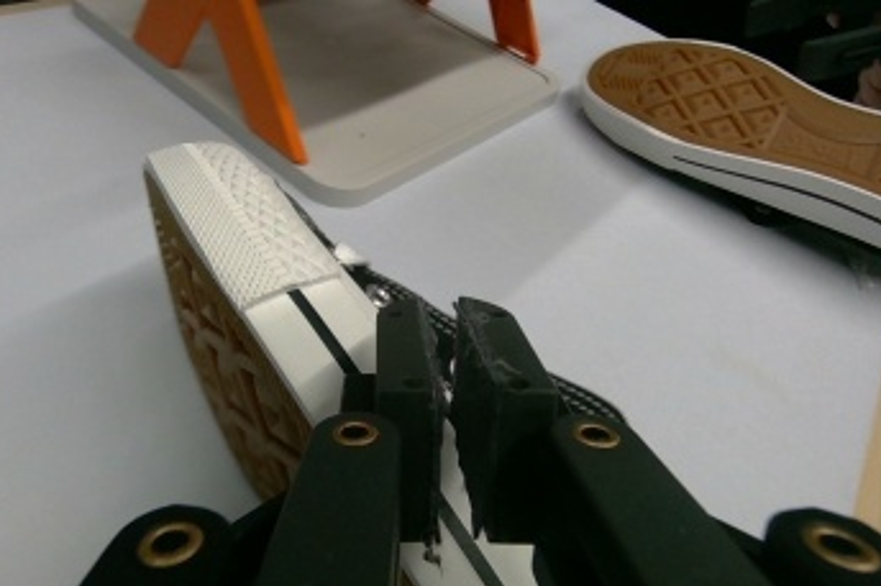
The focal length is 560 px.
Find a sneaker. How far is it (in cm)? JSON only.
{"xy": [692, 101], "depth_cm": 34.7}
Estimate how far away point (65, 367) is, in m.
0.20
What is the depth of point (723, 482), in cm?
21.9
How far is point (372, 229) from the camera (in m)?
0.28
